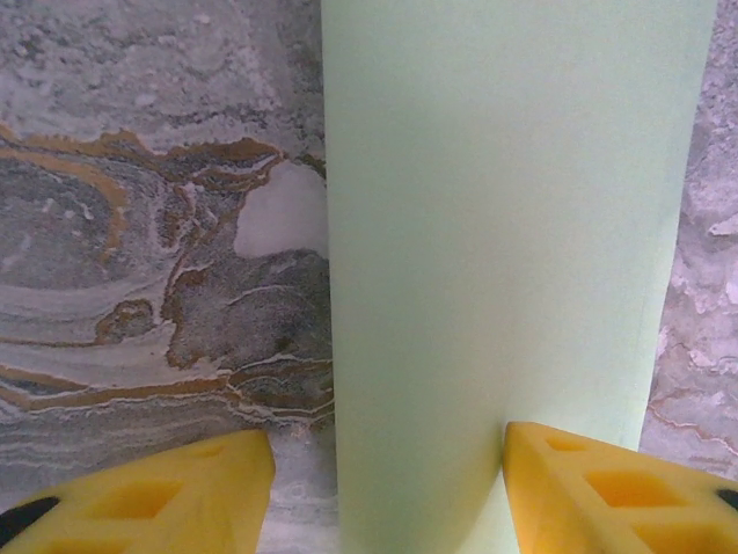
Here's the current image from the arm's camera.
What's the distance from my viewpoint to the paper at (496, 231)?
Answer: 95 mm
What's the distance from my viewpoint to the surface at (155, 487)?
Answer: 72 mm
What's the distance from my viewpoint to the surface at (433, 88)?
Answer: 84 mm
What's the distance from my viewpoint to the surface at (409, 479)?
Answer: 100 mm
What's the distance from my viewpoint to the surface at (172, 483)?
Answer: 71 mm
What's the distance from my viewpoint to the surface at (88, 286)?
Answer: 75 mm
